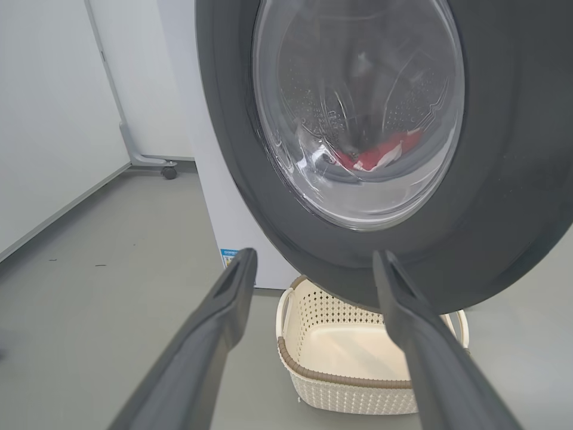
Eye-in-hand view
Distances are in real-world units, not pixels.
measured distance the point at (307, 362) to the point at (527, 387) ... 37.7 cm
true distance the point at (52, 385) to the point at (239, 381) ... 33.6 cm
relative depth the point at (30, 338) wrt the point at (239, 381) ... 12.1 cm
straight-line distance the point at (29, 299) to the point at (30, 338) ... 14.2 cm
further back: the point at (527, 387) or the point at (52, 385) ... the point at (52, 385)
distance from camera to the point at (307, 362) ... 51.4 cm
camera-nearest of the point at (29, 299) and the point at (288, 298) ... the point at (288, 298)
